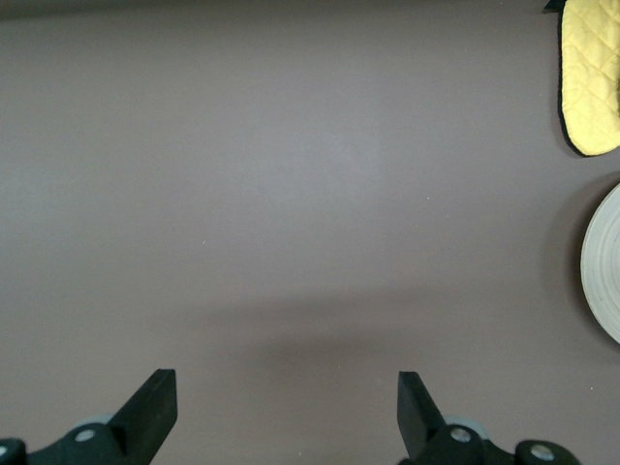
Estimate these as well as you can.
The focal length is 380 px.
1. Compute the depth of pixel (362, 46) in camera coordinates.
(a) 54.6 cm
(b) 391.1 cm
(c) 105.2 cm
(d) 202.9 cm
a
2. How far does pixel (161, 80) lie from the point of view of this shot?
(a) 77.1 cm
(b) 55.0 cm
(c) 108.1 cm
b
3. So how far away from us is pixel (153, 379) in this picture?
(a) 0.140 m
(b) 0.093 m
a
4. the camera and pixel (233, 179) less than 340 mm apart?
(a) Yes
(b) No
b
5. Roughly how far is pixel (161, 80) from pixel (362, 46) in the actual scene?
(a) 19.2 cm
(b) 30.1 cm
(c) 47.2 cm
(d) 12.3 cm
b
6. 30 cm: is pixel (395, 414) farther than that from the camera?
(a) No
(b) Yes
b
